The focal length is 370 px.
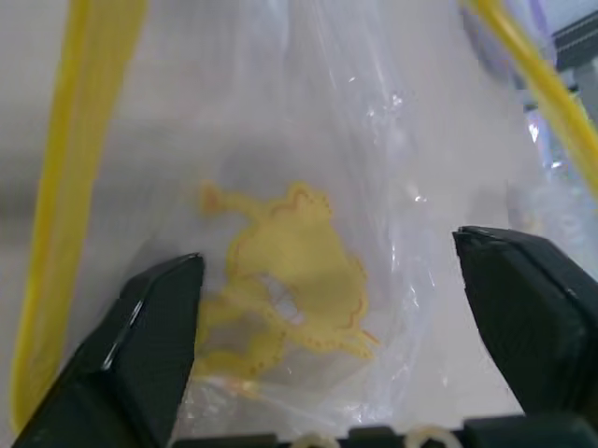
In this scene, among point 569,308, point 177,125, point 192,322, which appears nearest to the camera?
point 569,308

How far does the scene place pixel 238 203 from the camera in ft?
0.38

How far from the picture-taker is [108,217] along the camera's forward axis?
0.09 metres

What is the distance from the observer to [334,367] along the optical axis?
12.3 cm

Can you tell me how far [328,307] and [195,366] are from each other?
4.8cm

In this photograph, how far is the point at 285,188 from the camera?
12.6 cm

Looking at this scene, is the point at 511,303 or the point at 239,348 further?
the point at 239,348

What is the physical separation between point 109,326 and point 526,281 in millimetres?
76

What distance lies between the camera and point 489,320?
81 millimetres

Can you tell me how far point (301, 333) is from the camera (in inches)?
4.57

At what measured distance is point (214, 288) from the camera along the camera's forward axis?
103mm

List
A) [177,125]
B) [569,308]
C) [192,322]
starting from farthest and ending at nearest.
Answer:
[177,125]
[192,322]
[569,308]

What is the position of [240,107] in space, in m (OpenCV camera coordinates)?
(-0.017, -0.038, 0.123)

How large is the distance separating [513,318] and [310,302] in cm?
6.3

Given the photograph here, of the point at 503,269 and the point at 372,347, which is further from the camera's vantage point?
the point at 372,347

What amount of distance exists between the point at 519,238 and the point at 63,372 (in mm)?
90

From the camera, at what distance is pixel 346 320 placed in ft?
0.42

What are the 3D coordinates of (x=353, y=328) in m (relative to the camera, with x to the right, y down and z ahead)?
(0.021, 0.038, 0.131)

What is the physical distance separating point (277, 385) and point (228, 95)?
0.09m

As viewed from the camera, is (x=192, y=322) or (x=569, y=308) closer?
(x=569, y=308)

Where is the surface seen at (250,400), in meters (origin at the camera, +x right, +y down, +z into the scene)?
(-0.012, 0.051, 0.106)

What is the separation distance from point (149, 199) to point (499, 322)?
88 millimetres

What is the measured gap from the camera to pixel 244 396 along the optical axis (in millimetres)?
104
